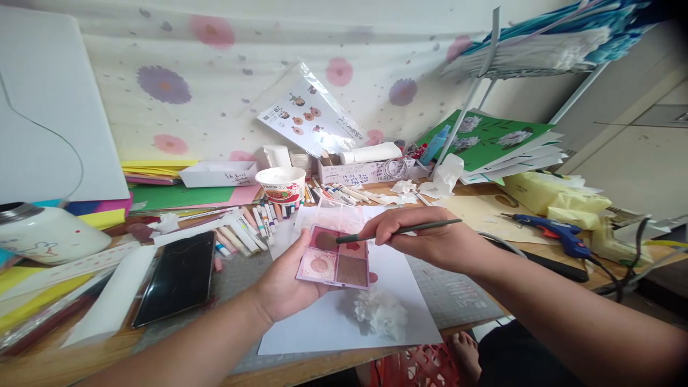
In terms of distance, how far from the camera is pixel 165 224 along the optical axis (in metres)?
0.355

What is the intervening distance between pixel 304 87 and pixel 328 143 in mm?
201

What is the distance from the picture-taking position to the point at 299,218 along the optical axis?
0.382 m

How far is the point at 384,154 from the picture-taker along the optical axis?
504 mm

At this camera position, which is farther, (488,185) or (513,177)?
(488,185)

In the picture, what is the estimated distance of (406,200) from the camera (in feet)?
1.571

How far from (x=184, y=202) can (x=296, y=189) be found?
11.33 inches

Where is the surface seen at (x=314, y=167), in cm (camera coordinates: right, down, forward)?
(-10.6, -11.4, 60.7)

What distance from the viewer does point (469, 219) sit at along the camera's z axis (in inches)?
16.15

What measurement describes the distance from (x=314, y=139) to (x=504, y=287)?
0.563m

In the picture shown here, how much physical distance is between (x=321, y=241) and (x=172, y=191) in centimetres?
49.9

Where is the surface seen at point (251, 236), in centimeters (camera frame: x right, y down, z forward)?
(-18.3, 11.9, 33.4)

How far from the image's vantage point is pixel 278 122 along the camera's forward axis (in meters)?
0.480

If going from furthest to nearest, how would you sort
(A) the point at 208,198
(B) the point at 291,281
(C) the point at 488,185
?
(C) the point at 488,185
(A) the point at 208,198
(B) the point at 291,281

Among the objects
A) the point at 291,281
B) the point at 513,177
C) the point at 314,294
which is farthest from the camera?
the point at 513,177

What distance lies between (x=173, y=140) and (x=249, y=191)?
0.290 meters

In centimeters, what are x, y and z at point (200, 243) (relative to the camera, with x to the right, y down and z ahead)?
(-26.1, 12.6, 30.6)

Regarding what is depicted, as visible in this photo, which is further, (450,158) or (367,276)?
(450,158)

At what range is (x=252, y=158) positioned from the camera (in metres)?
0.556

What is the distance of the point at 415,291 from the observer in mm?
249

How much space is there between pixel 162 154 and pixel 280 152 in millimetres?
348

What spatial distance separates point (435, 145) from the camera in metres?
0.533

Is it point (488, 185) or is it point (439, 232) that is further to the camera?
point (488, 185)
